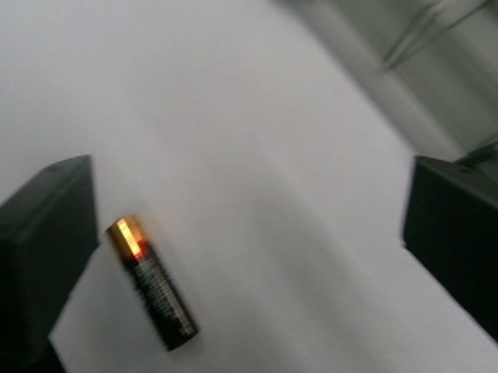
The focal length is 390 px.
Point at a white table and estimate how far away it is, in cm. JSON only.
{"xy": [237, 125], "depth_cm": 16.3}
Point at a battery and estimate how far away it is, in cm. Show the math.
Position in the image: (153, 285)
Edges: (119, 218), (184, 343)
Size in pixels = √((184 - 119)² + (343 - 218)²) = 141 px
Actual size ≈ 5.0 cm
Distance = focal length · actual size / size in pixels = 390 · 5.0 / 141 = 13.8 cm
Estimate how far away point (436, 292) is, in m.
0.143
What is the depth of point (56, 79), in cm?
17.3
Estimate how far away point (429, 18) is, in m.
0.123
